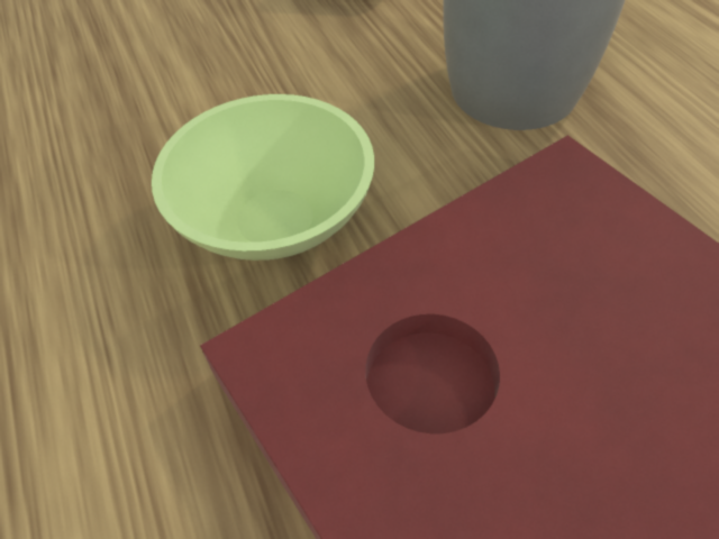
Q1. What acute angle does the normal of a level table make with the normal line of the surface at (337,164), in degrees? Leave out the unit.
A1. 52

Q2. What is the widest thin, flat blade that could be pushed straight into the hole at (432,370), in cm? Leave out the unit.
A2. 5.3

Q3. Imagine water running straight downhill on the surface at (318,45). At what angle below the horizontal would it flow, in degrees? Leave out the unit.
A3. 0

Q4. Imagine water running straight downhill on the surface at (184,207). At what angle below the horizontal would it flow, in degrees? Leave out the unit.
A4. 56

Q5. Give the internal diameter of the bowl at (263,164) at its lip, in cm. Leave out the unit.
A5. 9.7

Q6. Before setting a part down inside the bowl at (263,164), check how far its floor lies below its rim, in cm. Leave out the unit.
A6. 3.8

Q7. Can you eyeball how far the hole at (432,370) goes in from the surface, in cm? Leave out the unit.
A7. 1.5

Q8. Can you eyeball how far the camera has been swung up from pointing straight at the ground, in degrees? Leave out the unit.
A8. 37

